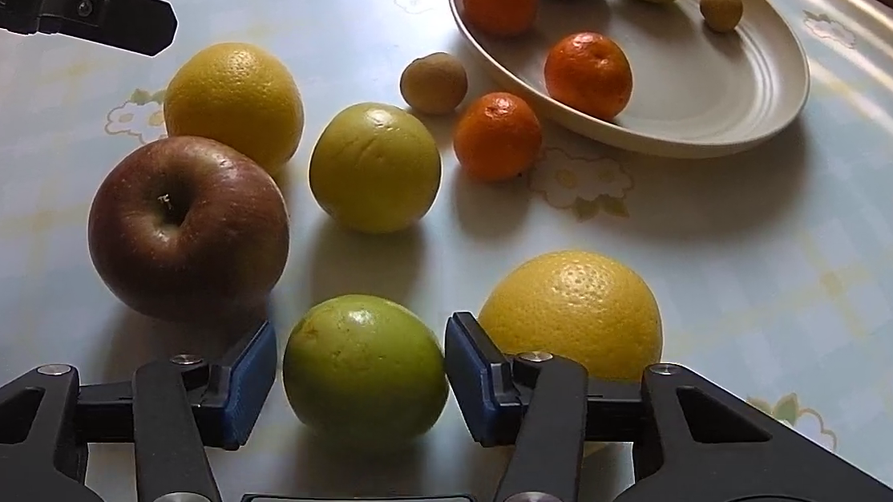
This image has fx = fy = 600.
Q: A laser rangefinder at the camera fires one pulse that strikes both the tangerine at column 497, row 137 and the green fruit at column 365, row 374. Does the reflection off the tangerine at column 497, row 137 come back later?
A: yes
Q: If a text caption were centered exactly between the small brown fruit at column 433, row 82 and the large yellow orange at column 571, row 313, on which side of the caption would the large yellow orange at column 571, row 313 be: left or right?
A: right
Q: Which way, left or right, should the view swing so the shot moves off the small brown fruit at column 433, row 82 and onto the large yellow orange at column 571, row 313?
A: right
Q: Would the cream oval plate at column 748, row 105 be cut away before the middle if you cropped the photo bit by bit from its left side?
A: no
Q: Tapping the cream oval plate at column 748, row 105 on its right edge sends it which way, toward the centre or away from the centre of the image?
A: toward the centre
